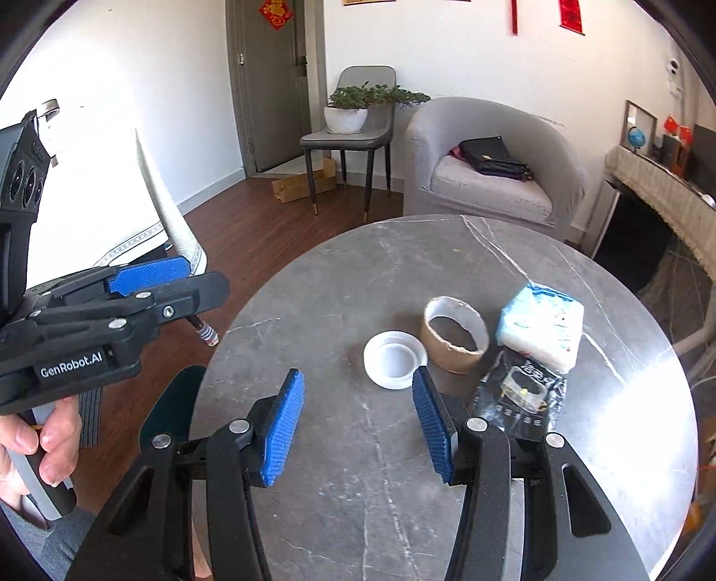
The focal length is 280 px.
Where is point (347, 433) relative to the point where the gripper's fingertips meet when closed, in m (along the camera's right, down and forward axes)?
(-0.007, 0.040, 0.017)

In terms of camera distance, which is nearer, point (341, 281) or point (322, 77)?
point (341, 281)

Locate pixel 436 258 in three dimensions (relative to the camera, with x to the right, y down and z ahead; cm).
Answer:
(7.9, -4.2, 26.3)

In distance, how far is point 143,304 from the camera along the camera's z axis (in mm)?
85

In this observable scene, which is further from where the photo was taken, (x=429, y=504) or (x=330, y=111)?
(x=330, y=111)

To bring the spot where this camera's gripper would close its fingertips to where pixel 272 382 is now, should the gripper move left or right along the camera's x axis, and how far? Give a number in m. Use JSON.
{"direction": "left", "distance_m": 0.057}

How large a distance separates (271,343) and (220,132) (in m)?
2.218

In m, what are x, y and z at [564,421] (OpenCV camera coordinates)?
(0.142, 0.083, 0.135)

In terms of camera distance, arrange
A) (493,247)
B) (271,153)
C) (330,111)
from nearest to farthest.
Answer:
(493,247) < (330,111) < (271,153)

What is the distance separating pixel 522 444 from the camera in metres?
0.070

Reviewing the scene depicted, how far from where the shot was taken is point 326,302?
8.78 inches

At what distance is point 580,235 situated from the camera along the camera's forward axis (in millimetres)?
1210

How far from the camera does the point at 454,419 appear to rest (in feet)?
0.264

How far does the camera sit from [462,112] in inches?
40.17

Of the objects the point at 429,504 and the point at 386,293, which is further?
the point at 386,293

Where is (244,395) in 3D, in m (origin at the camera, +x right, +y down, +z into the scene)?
(-0.075, 0.062, 0.163)

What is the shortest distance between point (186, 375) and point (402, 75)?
164.4cm

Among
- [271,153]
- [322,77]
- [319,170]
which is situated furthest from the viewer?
[271,153]

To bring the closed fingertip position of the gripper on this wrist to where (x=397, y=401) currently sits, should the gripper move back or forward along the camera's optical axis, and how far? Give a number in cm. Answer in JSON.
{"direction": "forward", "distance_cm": 3.1}

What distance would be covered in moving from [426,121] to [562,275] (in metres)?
0.857

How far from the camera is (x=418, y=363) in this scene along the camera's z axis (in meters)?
0.178

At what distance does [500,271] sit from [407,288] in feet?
0.343

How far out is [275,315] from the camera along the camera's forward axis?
21.4 centimetres

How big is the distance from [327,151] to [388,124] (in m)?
0.591

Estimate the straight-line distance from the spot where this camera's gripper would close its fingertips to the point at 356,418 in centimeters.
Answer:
4.1

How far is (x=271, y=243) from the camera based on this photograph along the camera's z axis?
125.6 centimetres

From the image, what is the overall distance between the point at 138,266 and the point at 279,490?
15.7 cm
